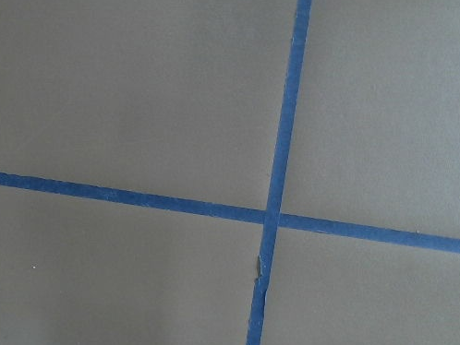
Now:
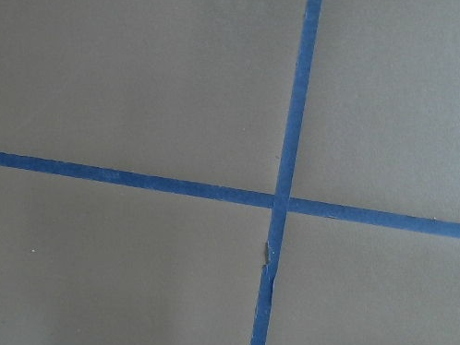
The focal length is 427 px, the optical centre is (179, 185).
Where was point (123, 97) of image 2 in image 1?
[119, 119]
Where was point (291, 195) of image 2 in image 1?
[281, 211]
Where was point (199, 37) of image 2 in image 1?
[191, 61]
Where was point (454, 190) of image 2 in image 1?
[436, 205]
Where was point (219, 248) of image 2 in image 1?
[213, 263]
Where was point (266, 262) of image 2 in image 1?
[258, 275]
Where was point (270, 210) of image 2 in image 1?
[261, 226]
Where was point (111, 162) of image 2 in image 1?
[108, 181]
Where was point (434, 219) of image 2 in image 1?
[417, 232]
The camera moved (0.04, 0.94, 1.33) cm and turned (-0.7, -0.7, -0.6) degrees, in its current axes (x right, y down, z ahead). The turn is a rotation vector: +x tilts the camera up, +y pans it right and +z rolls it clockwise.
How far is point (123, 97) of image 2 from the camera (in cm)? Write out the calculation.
Same point in image 1: (119, 119)
Lens distortion: small
With the camera's turn undone = (119, 119) rotated by (0.7, 0.7, 0.6) degrees = (125, 113)
Parallax in y = 113 - 97 = 16 px
Pixels from centre = 113 - 185 = -72 px
Depth = (focal length * move down - pixels from centre * move ahead) / parallax = (427 * 0.94 - (-72) * 1.33) / 16 = (401.38 - (-95.76)) / 16 = 497.14 / 16 = 31.1 cm
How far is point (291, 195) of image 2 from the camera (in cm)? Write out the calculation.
Same point in image 1: (281, 211)
Lens distortion: small
With the camera's turn undone = (281, 211) rotated by (0.7, 0.7, 0.6) degrees = (286, 207)
Parallax in y = 207 - 195 = 12 px
Pixels from centre = 207 - 185 = 22 px
Depth = (focal length * move down - pixels from centre * move ahead) / parallax = (427 * 0.94 - 22 * 1.33) / 12 = (401.38 - 29.26) / 12 = 372.12 / 12 = 31.0 cm
